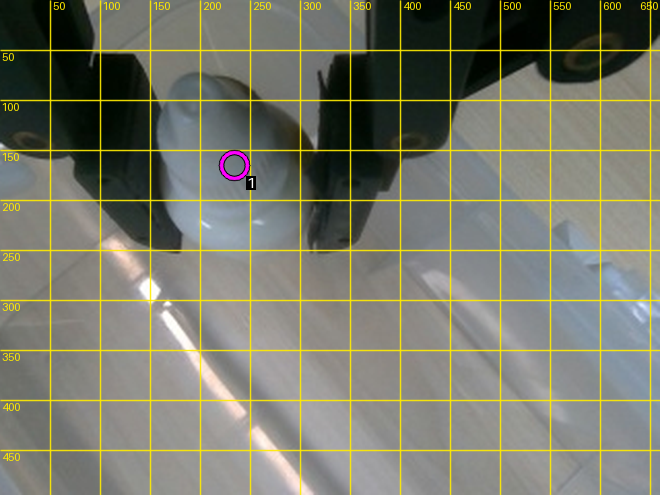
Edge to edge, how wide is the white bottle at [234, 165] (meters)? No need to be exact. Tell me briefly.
Roughly 0.03 meters.
